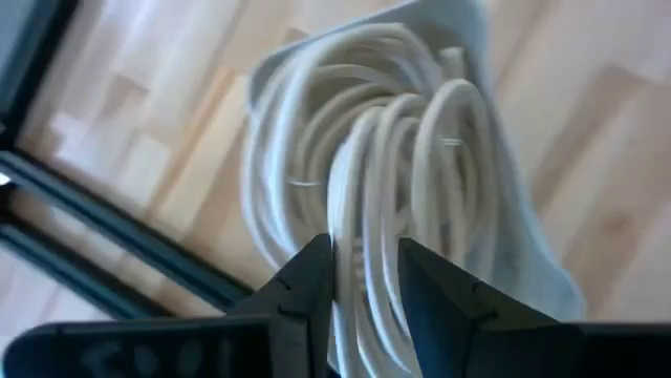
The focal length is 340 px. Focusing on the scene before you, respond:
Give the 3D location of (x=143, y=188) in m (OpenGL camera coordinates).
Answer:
(-0.169, 0.003, -0.292)

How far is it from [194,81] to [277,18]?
0.086 meters

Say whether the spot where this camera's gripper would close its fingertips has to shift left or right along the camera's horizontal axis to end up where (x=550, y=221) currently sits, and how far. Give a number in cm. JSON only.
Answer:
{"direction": "right", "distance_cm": 14.7}

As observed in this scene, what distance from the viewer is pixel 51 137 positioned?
302 mm

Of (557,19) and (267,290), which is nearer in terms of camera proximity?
(267,290)

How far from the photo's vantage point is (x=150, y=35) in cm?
28.8

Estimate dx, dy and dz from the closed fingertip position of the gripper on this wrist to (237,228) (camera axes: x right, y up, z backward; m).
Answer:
(-0.094, -0.011, -0.172)

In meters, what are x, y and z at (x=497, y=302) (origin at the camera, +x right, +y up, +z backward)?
(0.030, -0.021, -0.063)

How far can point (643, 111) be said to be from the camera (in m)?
0.240

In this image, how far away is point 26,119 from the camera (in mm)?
304

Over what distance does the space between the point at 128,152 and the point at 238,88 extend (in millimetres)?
113

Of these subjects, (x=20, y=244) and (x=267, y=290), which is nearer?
(x=267, y=290)

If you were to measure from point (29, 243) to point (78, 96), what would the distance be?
0.133m

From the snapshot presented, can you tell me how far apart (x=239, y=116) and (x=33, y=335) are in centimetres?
26.1

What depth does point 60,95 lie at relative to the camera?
300 mm

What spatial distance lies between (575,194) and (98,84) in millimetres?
400

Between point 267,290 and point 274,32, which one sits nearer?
point 267,290

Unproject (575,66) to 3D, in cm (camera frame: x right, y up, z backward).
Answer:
(17.3, 9.1, -24.5)

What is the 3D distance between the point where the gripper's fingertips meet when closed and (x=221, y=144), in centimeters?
21.2

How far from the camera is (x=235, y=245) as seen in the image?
28.2 centimetres

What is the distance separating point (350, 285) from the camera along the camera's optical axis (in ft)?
0.341

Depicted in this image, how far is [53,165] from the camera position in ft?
0.994

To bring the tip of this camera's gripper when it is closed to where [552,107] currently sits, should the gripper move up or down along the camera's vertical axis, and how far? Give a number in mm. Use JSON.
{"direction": "up", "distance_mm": 81}

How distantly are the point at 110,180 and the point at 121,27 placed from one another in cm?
13.2

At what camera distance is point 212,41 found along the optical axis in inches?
11.06
